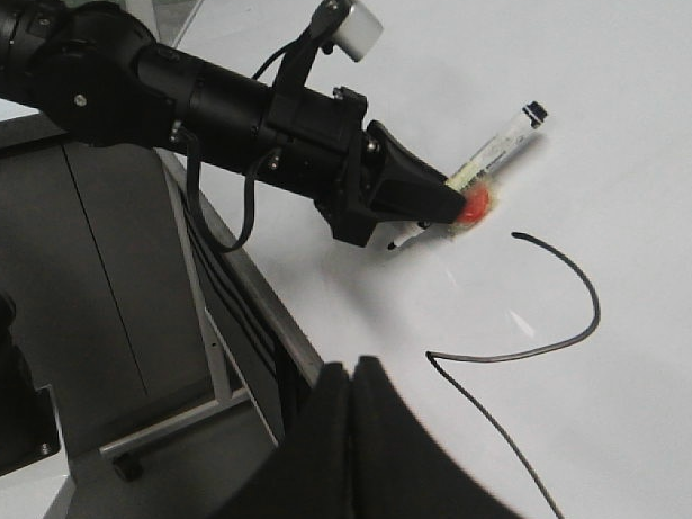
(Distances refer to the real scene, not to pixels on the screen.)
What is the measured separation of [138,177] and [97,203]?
8.9 centimetres

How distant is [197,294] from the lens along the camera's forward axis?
1.251 meters

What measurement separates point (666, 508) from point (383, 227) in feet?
0.821

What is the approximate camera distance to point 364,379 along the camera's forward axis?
10.1 cm

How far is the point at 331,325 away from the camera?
1.429ft

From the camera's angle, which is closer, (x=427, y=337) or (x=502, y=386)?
(x=502, y=386)

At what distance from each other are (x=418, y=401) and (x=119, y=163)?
85.1cm

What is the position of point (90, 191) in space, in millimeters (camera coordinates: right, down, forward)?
(-470, -125, 1027)

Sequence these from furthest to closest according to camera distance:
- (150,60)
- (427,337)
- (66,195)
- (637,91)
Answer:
(66,195) → (427,337) → (637,91) → (150,60)

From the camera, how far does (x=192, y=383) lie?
145.6cm

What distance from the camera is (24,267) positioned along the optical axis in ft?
3.449

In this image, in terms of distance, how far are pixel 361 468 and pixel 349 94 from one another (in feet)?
0.920

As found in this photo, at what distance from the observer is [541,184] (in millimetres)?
343

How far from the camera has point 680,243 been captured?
28.1 centimetres

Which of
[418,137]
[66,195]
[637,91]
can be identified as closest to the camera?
[637,91]

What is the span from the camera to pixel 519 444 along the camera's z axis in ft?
1.014

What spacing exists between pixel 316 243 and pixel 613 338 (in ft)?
0.836

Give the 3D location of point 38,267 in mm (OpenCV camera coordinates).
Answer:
(-585, 15, 1067)

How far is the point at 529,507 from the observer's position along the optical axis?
0.972 feet

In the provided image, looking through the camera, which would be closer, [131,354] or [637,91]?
[637,91]

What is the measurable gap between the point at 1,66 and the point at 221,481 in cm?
130.8

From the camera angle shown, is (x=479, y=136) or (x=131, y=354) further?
(x=131, y=354)

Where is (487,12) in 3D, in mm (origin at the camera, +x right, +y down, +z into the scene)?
(106, -185, 412)
